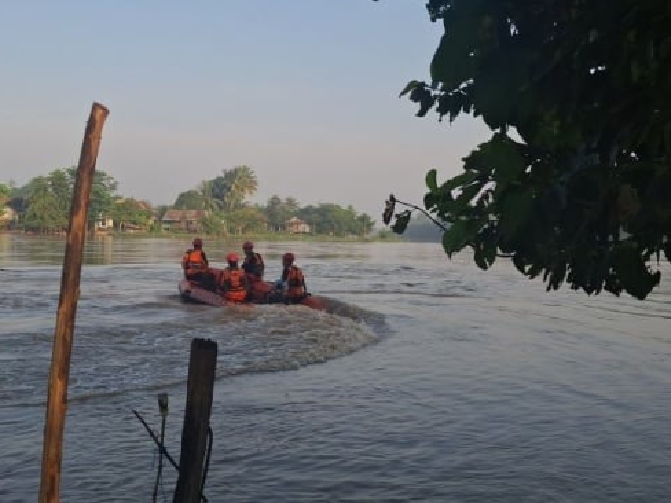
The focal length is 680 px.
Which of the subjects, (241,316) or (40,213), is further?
(40,213)

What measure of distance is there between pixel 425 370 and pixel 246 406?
13.1ft

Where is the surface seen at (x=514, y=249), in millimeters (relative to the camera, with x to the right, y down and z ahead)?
(555, -6, 2097)

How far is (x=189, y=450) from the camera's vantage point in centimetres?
430

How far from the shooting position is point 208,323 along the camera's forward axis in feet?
55.4

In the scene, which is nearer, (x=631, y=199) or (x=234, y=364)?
(x=631, y=199)

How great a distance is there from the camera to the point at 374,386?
10744 millimetres

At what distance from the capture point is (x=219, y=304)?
1918 cm

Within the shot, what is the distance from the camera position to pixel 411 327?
59.3 ft

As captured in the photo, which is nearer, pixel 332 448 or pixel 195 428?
pixel 195 428

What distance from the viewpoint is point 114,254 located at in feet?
158

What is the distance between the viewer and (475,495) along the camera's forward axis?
21.0ft

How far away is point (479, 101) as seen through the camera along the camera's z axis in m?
1.37

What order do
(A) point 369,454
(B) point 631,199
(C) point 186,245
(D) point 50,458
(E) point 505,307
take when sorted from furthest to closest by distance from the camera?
1. (C) point 186,245
2. (E) point 505,307
3. (A) point 369,454
4. (D) point 50,458
5. (B) point 631,199

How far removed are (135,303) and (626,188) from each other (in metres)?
20.9

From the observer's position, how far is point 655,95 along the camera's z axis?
4.20 ft

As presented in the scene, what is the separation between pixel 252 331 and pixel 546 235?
1437 centimetres

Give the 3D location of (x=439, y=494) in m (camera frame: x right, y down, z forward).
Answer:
(0.97, 2.28, 6.38)

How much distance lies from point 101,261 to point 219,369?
101 ft

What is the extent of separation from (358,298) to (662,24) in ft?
79.0

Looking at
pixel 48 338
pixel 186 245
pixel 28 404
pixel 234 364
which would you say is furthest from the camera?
pixel 186 245

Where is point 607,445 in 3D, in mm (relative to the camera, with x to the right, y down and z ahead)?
(3143, 2252, 7844)

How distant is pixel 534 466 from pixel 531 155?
6.20 metres
